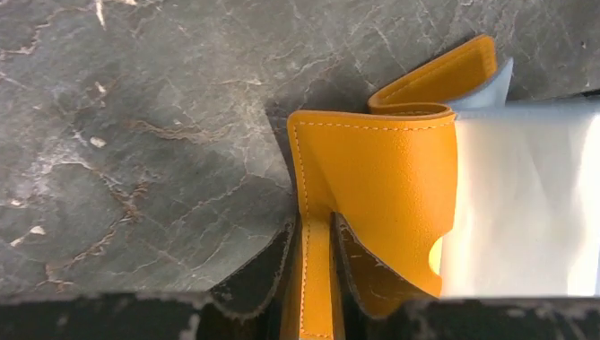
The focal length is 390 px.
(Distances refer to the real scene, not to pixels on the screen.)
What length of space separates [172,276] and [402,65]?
118 mm

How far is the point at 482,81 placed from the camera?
16.5cm

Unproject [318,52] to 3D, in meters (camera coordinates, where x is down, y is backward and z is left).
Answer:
(-0.042, -0.137, -0.007)

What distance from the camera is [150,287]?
0.137 m

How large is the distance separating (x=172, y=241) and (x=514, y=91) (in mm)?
170

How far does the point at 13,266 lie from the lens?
0.118 meters

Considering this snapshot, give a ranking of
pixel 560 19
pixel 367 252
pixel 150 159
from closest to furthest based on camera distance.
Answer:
pixel 367 252 < pixel 150 159 < pixel 560 19

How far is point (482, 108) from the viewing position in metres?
0.131

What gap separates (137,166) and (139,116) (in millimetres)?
16

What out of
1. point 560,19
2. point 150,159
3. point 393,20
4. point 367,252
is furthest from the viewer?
point 560,19

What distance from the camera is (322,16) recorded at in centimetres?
13.4

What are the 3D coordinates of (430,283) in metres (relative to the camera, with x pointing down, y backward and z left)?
(0.042, -0.141, -0.049)

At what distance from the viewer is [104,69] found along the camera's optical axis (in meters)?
0.112

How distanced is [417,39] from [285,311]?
122 millimetres

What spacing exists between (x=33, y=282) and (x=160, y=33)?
8.4 cm

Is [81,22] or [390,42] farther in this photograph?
[390,42]

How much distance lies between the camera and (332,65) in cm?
14.1

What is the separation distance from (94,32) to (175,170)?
0.045 metres

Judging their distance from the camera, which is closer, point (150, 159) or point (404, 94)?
point (150, 159)

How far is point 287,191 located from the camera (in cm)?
14.9

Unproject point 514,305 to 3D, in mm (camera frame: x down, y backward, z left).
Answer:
(12, -32, -18)

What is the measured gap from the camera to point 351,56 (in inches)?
5.64

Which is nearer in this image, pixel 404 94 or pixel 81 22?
pixel 81 22
